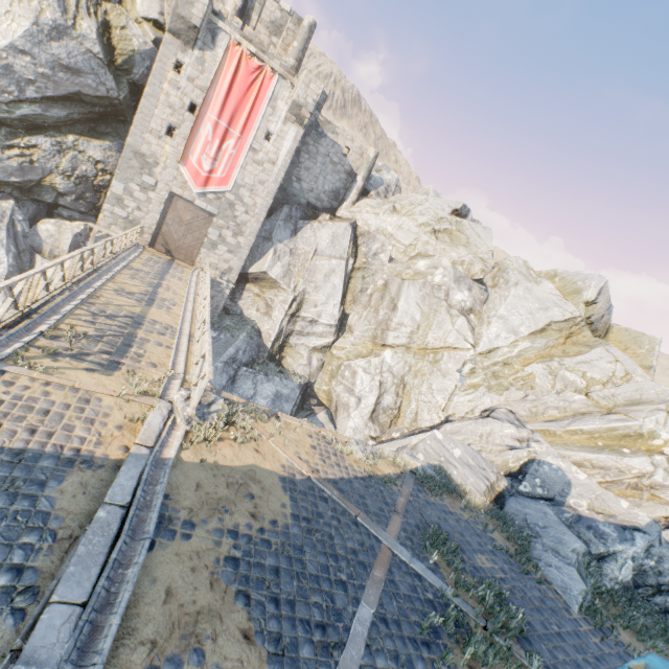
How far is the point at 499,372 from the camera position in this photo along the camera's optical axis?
20516mm

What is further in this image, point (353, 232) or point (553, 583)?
point (353, 232)

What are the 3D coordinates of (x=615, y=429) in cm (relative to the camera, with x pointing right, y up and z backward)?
(1235, -416, -1472)

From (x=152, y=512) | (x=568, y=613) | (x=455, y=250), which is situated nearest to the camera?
(x=152, y=512)

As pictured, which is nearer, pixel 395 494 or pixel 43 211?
pixel 395 494

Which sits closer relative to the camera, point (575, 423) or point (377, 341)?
point (575, 423)

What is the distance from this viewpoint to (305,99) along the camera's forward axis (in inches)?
862

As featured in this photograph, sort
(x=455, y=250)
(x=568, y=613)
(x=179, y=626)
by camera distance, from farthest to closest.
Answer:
1. (x=455, y=250)
2. (x=568, y=613)
3. (x=179, y=626)

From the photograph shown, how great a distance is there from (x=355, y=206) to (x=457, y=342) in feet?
47.5

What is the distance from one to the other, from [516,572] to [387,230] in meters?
24.0

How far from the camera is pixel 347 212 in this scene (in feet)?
92.4

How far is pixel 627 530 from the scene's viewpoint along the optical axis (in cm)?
1120

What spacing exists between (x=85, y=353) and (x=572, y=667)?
12.6 m

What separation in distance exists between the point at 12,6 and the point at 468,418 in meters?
32.1

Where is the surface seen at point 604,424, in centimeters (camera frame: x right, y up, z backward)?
(1198, -401, -1483)

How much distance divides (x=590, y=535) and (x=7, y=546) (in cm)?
1505

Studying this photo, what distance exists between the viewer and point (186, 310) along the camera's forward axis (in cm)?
1455

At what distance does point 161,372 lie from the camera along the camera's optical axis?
9.07 m

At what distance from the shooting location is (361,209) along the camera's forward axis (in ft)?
91.6

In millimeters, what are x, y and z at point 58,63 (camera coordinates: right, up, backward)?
(-15046, 14762, -18203)

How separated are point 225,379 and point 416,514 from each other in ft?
53.5

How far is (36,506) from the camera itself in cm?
505

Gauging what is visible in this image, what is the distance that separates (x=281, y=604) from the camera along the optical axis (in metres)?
5.05
